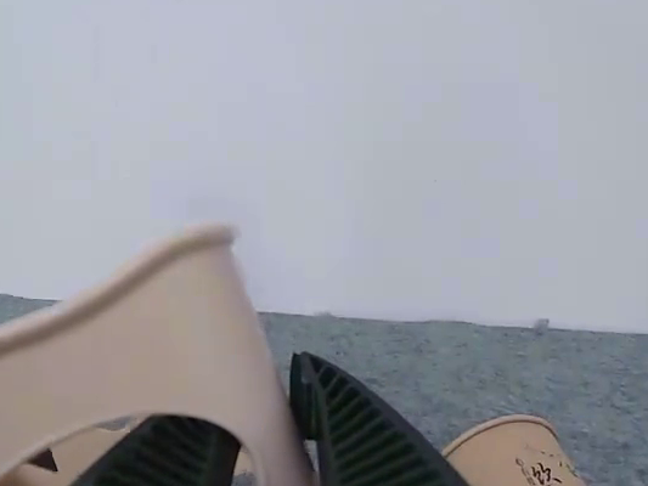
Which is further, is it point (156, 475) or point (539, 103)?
point (539, 103)

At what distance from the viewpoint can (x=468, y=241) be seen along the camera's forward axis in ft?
1.503

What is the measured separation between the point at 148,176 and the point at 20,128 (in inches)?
4.28

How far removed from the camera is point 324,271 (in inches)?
18.70

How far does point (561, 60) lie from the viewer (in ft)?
1.318

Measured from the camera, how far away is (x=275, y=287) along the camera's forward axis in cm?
48.3

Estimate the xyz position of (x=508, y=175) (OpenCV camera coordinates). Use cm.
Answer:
(14.5, -5.3, 43.5)

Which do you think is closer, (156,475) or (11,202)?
(156,475)

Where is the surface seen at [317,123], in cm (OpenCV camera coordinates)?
(-0.5, -9.3, 42.8)

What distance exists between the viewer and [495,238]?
1.497ft

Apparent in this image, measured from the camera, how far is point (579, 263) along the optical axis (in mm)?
460

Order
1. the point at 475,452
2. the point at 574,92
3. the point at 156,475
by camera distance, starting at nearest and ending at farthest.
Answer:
the point at 156,475 < the point at 475,452 < the point at 574,92

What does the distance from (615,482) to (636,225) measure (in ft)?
0.707

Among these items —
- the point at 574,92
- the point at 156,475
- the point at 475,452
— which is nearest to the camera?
the point at 156,475

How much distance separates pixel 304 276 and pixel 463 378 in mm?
158

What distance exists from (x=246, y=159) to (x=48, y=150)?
163 mm

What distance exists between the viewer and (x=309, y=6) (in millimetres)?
397

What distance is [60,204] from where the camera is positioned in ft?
1.531

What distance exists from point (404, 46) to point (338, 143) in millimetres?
85

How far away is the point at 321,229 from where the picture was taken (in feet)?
1.511

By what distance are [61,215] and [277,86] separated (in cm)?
21.9

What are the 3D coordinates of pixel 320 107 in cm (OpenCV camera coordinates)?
(-0.3, -10.4, 42.3)
